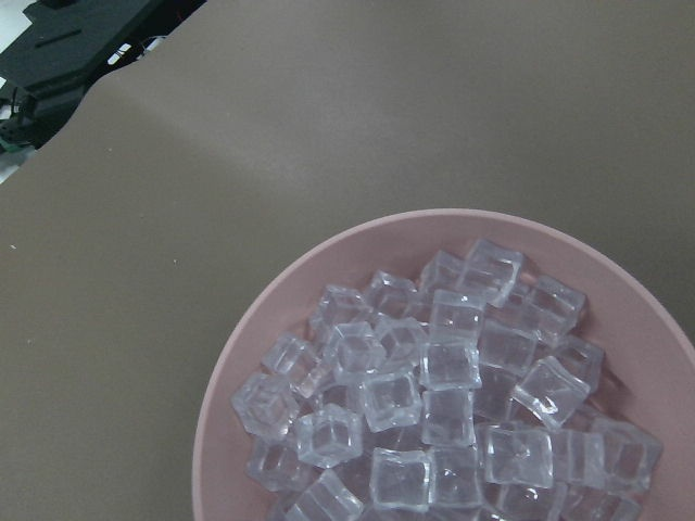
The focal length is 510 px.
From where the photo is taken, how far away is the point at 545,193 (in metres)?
0.331

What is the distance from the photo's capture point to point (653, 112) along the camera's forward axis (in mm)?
337

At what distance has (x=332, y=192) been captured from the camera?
0.368 metres

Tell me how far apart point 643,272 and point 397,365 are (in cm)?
16.8

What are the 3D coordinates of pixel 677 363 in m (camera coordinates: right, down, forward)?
(0.125, 0.038, 0.191)

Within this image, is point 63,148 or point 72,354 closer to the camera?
point 72,354

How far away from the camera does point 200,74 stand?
456mm

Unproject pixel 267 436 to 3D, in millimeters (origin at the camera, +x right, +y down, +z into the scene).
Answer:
(-36, 79, 229)

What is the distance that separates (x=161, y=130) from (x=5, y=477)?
28.4 centimetres

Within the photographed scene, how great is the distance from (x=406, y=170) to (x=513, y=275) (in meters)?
0.152

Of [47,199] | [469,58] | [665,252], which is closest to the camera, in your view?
[665,252]

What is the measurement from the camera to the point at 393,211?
35.1cm

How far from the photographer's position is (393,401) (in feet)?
0.750

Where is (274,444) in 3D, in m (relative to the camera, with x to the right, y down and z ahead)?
(-0.033, 0.082, 0.229)

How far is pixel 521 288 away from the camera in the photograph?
0.765ft

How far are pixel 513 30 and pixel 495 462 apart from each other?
1.079ft

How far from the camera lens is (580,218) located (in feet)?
1.044

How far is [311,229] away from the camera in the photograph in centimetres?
36.0

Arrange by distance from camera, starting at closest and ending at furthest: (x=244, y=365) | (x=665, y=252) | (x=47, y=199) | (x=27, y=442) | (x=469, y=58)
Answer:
(x=244, y=365) → (x=665, y=252) → (x=27, y=442) → (x=469, y=58) → (x=47, y=199)

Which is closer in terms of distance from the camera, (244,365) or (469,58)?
(244,365)

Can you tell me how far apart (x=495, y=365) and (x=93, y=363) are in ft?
0.908

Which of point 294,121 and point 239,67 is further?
point 239,67

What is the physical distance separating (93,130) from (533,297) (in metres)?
0.410
